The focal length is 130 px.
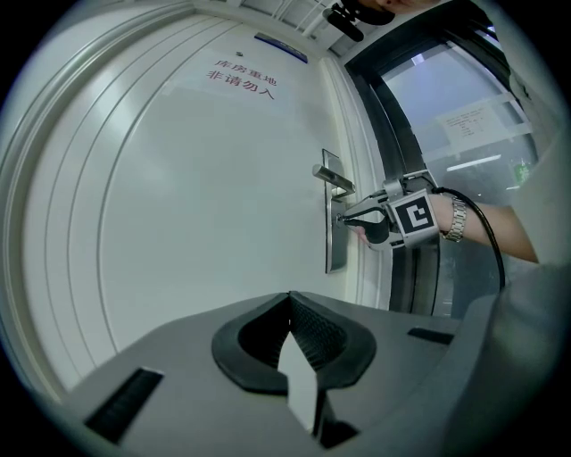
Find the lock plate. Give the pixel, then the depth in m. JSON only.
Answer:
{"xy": [334, 260], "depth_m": 0.312}

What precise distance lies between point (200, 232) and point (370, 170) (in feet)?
1.610

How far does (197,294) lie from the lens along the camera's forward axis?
171 millimetres

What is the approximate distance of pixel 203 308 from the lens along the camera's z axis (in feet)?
0.565

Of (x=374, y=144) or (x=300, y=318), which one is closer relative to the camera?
(x=300, y=318)

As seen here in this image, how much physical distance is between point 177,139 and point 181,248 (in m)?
0.185

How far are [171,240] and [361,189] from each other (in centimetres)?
45.5

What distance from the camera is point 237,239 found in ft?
0.700

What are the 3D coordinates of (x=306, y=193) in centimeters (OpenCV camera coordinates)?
(4.4, -7.7, 29.7)

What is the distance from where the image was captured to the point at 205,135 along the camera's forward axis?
0.194 metres

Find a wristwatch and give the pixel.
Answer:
(458, 220)

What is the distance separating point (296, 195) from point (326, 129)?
279 millimetres

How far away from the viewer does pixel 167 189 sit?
16.2cm

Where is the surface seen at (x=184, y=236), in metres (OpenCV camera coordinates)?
(-0.152, 0.014, 0.172)

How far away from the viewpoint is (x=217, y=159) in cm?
20.5

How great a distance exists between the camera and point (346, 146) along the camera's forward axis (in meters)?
0.374

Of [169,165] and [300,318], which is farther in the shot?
[169,165]

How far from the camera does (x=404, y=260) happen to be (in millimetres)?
433
